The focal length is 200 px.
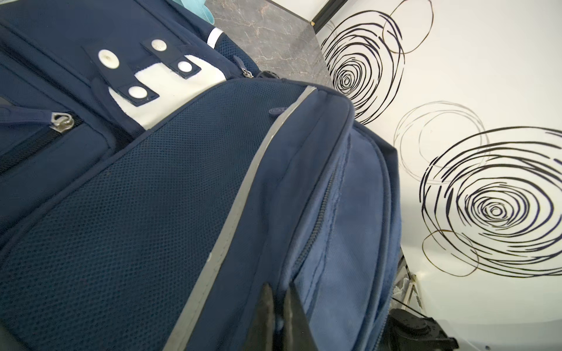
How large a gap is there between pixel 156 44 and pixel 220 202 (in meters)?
0.174

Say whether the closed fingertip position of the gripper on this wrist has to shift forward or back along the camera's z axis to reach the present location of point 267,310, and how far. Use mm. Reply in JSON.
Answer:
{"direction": "back", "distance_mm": 21}

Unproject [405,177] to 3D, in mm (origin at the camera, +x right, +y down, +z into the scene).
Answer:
(375, -2, 580)

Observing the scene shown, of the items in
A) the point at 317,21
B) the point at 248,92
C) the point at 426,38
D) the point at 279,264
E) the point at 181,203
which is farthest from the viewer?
the point at 317,21

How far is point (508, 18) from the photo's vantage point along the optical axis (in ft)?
1.316

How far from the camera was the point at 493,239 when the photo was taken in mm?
471

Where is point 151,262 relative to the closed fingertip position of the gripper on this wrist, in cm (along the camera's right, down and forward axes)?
(-7.9, -0.2, 2.8)

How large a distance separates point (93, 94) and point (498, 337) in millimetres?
898

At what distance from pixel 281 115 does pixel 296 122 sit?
0.082ft

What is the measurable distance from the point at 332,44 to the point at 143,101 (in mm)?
685

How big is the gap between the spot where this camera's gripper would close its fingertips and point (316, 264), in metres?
0.026

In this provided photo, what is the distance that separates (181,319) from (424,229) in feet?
2.173

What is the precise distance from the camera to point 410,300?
556 mm

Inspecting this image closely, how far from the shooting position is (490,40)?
0.423m

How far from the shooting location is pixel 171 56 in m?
0.205

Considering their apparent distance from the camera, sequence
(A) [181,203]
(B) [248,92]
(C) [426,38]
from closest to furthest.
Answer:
(A) [181,203] → (B) [248,92] → (C) [426,38]

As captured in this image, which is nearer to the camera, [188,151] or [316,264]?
[316,264]

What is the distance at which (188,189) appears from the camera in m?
0.149

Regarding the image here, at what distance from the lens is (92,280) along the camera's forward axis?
10.8 centimetres

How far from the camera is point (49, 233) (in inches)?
4.35

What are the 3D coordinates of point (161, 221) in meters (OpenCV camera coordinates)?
(-0.080, 0.027, 0.134)

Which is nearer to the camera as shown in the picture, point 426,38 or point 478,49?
point 478,49

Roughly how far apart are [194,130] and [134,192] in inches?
2.55

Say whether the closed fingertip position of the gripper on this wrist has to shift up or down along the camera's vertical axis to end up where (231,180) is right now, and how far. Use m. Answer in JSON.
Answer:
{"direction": "up", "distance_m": 0.049}

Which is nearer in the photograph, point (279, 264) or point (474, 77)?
point (279, 264)

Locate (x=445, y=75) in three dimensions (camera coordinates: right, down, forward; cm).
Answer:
(40.9, -23.9, 48.3)

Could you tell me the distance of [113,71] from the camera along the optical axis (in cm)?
17.0
